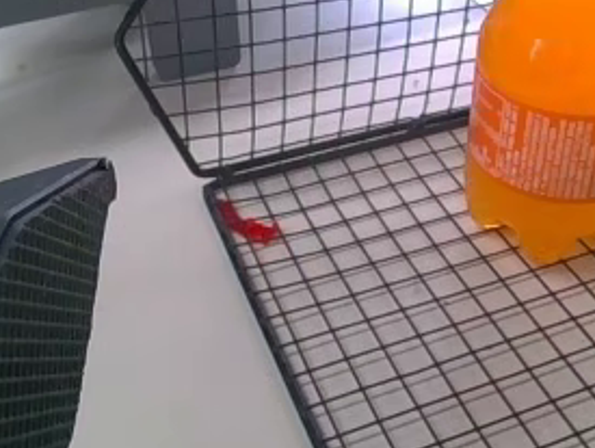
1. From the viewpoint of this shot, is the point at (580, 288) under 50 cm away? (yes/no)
Yes
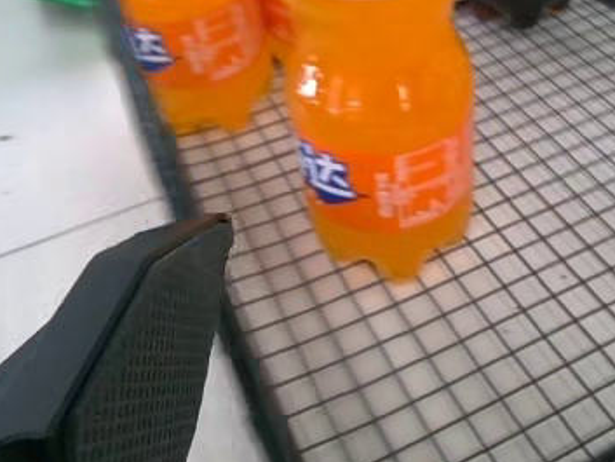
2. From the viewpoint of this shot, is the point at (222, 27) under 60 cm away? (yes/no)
Yes
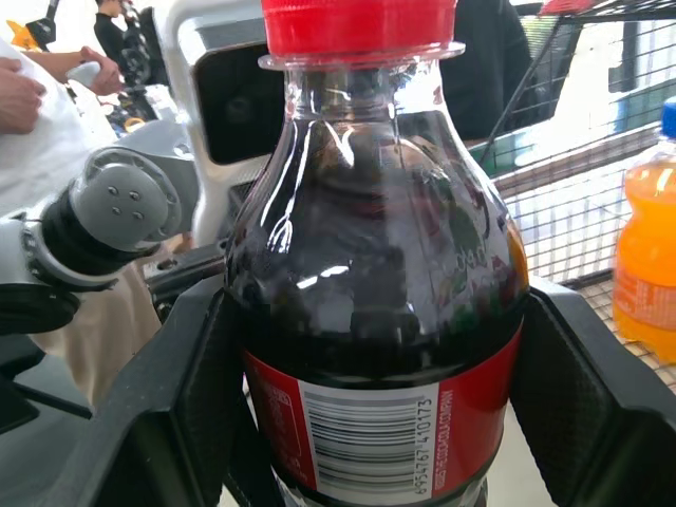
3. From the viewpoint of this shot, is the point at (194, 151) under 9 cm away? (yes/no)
No
